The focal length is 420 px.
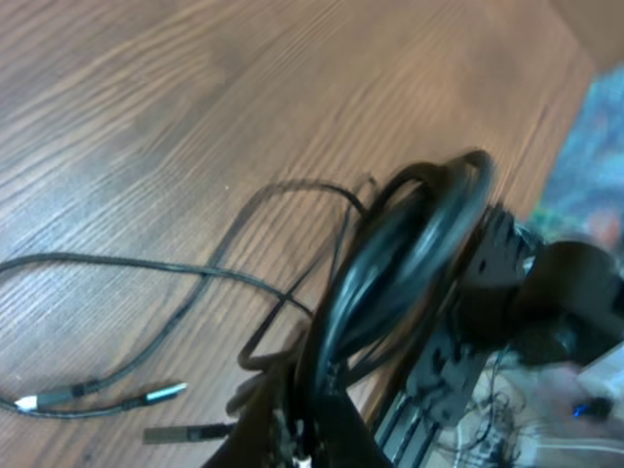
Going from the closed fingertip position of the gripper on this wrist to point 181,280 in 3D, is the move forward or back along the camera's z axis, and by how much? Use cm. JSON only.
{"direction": "forward", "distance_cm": 22.8}

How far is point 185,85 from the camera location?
1.175ft

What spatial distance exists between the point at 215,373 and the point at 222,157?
17.5cm

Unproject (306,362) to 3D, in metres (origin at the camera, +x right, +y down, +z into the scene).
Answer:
(-0.001, 0.025, 0.082)

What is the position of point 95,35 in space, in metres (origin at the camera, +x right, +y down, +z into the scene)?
(-0.172, -0.158, 0.332)

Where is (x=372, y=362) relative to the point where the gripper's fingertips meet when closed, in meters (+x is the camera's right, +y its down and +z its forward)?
(0.056, 0.081, 0.284)

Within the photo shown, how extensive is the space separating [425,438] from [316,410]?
0.346 metres

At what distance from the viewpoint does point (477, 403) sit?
145.3 centimetres

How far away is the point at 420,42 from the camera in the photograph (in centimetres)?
50.4

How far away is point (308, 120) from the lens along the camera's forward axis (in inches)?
16.04

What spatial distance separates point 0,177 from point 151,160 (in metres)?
0.100

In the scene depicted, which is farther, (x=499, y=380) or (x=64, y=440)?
(x=499, y=380)

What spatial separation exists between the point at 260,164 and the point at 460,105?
28.1cm

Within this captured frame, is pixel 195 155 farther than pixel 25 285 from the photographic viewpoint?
Yes

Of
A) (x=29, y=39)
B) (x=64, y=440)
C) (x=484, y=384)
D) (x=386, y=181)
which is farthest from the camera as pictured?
(x=484, y=384)

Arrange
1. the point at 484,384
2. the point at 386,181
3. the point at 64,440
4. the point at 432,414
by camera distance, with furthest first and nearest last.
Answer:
the point at 484,384 > the point at 386,181 > the point at 432,414 > the point at 64,440

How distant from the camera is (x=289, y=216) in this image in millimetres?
376

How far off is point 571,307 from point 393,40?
1.145 feet

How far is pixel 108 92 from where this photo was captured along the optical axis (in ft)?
1.074

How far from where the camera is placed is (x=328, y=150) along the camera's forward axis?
41.0 cm

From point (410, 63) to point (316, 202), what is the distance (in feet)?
0.730

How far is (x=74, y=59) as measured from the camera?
0.321 meters

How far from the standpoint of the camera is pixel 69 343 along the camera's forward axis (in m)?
0.281

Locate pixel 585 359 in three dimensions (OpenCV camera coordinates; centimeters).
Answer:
(18.8, 8.6, 28.8)

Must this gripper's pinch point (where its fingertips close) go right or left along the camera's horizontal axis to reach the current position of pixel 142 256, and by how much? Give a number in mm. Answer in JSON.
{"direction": "left", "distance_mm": 125}

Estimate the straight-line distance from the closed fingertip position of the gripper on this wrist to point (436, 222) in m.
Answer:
0.046

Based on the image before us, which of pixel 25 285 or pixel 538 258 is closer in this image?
pixel 25 285
